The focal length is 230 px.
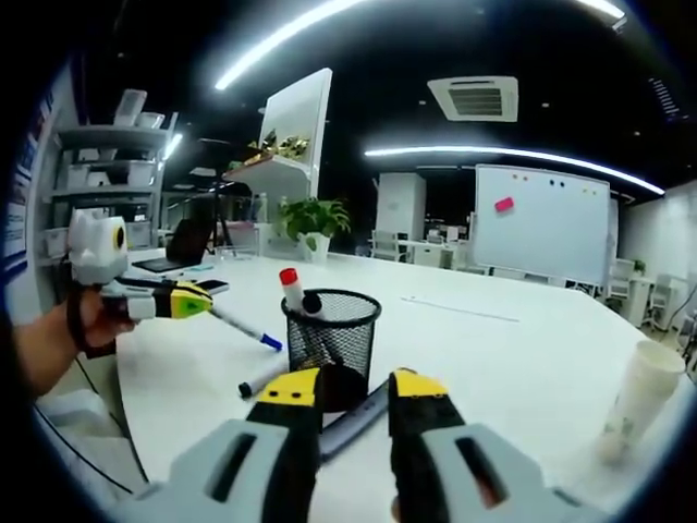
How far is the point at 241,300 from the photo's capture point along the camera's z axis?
1.486 feet

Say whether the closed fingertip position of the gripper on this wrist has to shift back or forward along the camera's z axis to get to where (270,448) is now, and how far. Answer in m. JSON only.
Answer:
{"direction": "back", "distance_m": 0.083}

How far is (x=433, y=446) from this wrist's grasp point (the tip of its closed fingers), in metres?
0.08

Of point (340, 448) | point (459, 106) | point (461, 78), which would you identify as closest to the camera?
point (340, 448)

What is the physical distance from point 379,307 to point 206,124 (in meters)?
4.51

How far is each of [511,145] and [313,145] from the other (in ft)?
11.64

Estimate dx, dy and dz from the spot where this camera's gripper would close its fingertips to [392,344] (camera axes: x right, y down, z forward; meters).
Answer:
(0.039, 0.069, 0.197)

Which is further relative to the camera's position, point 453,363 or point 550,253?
point 550,253

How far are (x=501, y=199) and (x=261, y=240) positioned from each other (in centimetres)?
132.2

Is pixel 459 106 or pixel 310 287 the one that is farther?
pixel 459 106

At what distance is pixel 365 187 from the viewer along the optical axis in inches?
236.57

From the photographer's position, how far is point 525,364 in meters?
0.24

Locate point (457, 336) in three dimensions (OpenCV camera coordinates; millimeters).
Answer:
(169, 127, 353)

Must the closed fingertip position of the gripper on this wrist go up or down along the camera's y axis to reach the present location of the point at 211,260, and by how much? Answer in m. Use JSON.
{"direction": "up", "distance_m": 0.059}

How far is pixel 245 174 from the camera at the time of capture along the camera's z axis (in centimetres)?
135.7

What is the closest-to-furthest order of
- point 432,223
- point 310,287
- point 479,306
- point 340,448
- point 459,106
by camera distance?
point 340,448 < point 479,306 < point 310,287 < point 459,106 < point 432,223

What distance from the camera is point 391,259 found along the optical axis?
3.59 metres

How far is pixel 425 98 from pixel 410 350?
3143 millimetres

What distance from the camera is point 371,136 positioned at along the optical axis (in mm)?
3782

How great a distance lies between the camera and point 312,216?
978 mm

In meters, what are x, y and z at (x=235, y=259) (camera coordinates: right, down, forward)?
(-0.569, -0.009, 0.950)

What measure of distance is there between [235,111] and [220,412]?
396.4cm

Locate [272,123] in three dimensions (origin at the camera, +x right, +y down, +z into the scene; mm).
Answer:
(-696, -1116, 1511)

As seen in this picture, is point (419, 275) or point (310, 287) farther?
point (419, 275)

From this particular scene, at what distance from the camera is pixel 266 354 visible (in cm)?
26.3

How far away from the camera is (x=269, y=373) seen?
21.4 cm

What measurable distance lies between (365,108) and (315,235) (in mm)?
2792
